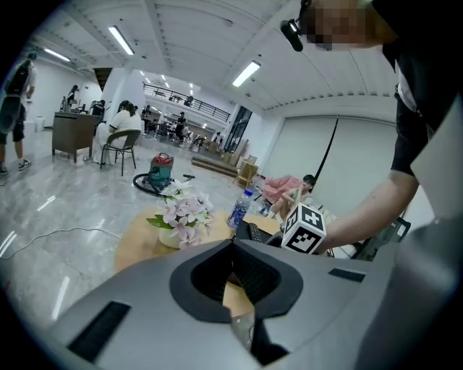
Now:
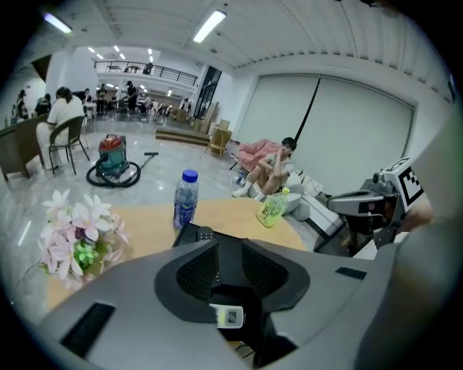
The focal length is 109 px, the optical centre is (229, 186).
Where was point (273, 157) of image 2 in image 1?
[295, 191]
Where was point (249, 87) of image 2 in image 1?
[276, 128]
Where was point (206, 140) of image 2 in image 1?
[234, 172]
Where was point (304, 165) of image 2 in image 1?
[323, 201]
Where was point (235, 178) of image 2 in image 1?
[259, 208]
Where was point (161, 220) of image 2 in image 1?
[219, 219]
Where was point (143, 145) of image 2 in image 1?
[181, 167]
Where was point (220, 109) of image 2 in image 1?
[249, 146]
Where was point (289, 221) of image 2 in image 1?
hidden
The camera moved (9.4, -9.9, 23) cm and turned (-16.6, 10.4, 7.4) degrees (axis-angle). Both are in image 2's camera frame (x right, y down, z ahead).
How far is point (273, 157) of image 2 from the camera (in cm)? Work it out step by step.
Match in image 1: (295, 191)
Lens distortion: too large to triangulate
Estimated depth ~ 140.7 cm
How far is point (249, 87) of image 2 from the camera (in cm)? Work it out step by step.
Match in image 1: (276, 128)
Lens distortion: too large to triangulate
Estimated depth ~ 236.4 cm
